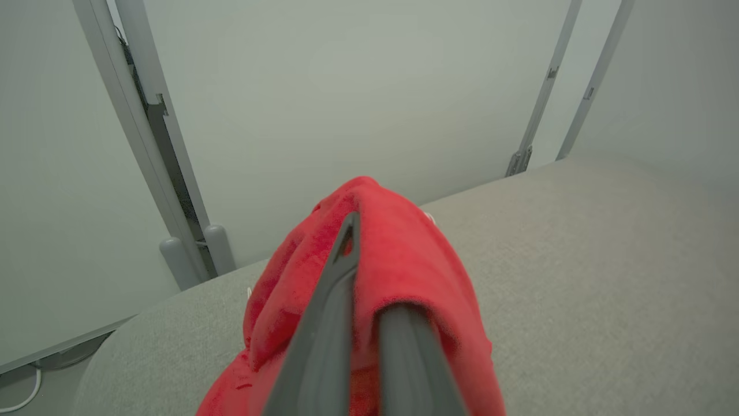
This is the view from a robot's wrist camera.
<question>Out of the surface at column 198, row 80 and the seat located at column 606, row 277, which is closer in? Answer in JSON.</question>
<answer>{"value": "seat located at column 606, row 277"}</answer>
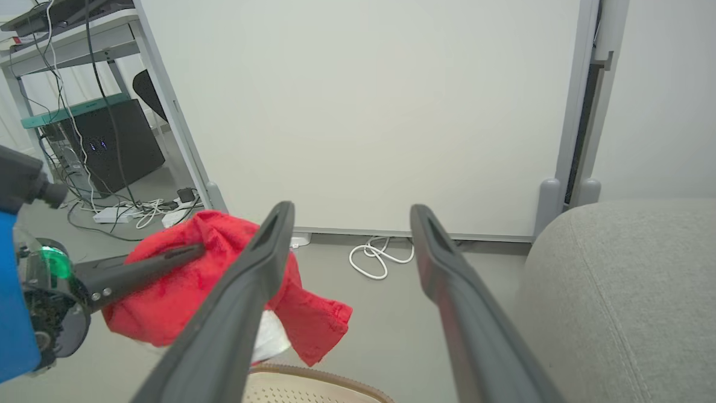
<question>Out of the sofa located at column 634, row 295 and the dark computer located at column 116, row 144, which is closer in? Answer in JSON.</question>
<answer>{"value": "sofa"}</answer>
